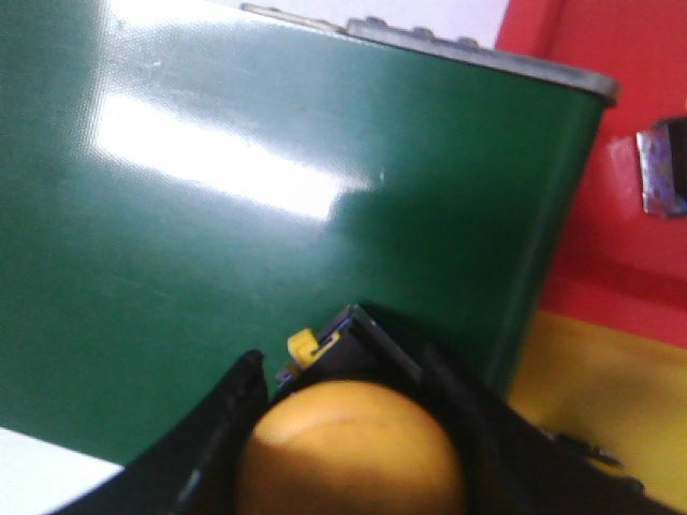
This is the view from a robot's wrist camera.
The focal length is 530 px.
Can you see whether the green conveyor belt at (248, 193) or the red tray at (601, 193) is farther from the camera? the red tray
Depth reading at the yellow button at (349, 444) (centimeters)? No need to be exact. 8 cm
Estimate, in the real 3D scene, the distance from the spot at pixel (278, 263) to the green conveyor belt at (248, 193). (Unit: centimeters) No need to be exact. 2 cm
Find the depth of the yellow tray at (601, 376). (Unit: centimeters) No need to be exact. 22 cm
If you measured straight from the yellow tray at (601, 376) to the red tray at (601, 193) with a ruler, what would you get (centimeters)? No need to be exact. 7 cm
